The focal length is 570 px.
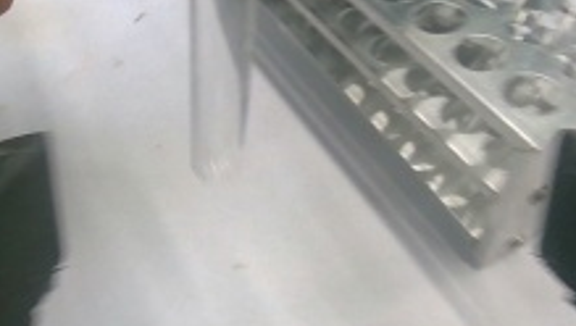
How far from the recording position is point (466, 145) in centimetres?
20.5

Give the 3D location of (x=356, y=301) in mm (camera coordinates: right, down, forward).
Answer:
(26, 53, 222)

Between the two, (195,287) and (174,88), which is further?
(174,88)

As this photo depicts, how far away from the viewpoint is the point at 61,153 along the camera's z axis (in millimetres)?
276

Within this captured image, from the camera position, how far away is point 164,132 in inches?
11.07

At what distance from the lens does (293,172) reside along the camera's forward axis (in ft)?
0.86

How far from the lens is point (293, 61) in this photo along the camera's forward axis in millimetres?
307

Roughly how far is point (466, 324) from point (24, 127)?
8.97 inches

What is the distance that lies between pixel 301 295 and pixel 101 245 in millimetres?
89

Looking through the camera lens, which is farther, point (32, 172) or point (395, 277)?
point (395, 277)

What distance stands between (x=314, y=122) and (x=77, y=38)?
15.5 centimetres

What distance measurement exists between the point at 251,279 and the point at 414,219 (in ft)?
0.24

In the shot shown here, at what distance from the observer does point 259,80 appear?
301 mm

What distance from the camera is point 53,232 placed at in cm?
9.0

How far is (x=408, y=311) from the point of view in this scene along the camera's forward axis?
21.8cm

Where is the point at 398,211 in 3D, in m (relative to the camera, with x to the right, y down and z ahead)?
(0.047, 0.021, 0.246)

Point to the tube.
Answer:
(216,74)

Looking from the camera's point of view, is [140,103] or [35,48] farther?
[35,48]
